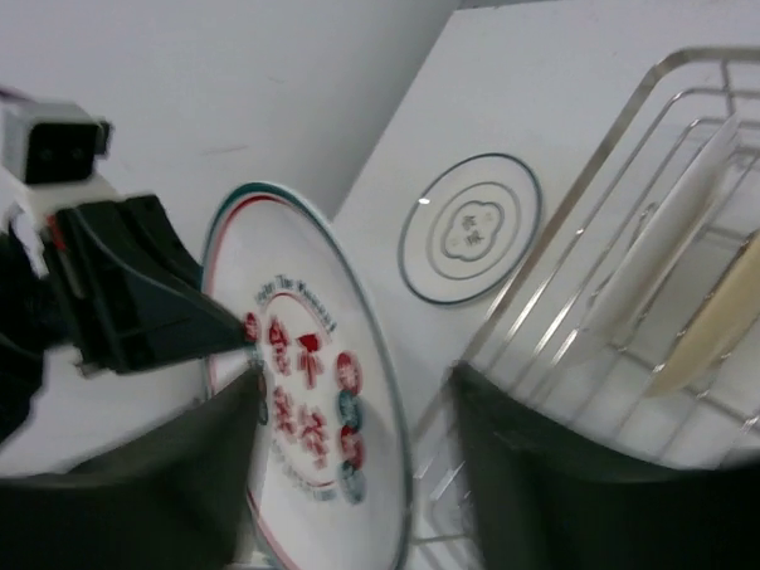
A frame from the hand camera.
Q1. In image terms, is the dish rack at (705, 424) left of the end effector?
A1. nope

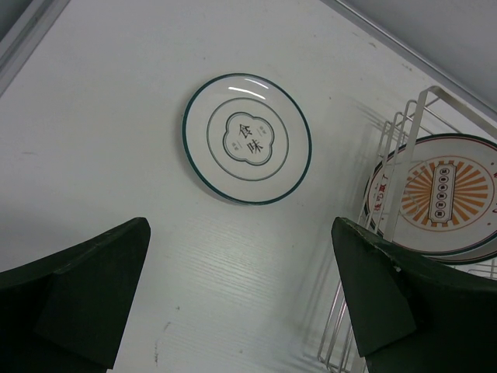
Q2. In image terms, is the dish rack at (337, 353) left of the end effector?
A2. nope

